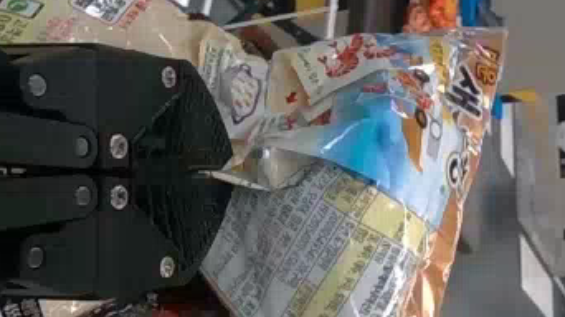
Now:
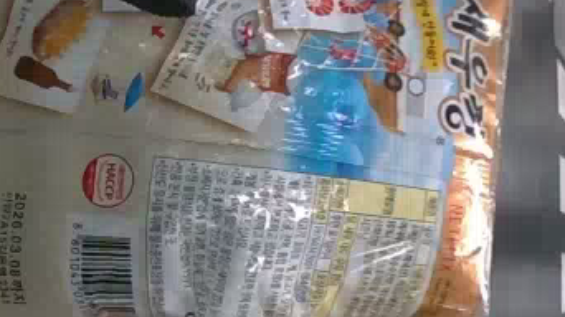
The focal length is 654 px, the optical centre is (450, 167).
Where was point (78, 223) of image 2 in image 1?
out of view
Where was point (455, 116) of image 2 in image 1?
moved
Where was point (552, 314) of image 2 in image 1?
out of view
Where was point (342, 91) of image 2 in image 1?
moved
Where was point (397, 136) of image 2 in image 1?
moved
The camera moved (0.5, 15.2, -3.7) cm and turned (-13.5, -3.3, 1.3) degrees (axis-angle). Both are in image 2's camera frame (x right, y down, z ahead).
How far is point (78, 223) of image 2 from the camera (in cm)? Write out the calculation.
Same point in image 1: out of view, so can't triangulate
Depth by eye ≈ 18.3 cm
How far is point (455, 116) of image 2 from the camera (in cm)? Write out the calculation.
Same point in image 1: it moved, so can't triangulate
Depth by eye ≈ 21.8 cm
